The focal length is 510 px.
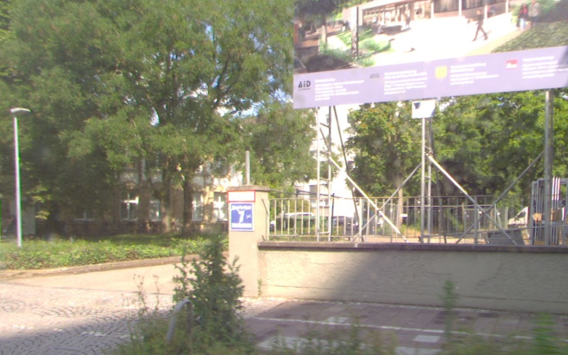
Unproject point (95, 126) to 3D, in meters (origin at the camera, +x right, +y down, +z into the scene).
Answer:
(-6.44, -1.65, 19.03)

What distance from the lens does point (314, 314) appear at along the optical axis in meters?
7.95

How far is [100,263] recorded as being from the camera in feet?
50.0

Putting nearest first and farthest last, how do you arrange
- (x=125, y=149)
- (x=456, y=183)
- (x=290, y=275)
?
(x=290, y=275) → (x=125, y=149) → (x=456, y=183)

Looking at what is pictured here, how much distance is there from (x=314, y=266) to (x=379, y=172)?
28.0 metres

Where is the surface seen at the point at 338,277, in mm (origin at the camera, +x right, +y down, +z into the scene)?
(959, 1664, 8672)

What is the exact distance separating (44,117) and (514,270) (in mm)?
17814

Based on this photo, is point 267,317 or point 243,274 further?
point 243,274

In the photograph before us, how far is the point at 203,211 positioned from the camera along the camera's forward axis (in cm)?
4218

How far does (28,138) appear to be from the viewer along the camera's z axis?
22.4m

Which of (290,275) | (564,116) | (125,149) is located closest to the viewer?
(290,275)

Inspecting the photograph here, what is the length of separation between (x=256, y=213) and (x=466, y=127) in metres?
37.6

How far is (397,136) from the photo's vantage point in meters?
34.3

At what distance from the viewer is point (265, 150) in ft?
81.0

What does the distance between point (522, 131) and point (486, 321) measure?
26.4m

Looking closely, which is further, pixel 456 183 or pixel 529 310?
pixel 456 183

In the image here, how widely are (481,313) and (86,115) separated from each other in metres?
19.0

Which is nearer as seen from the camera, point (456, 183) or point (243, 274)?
point (243, 274)

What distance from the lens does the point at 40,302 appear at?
10.1 meters

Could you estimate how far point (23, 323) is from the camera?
27.6ft

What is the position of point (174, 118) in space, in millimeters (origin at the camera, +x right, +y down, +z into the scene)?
(-4306, -2216, 21580)

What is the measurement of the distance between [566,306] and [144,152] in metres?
16.0

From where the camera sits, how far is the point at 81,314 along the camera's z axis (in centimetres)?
885
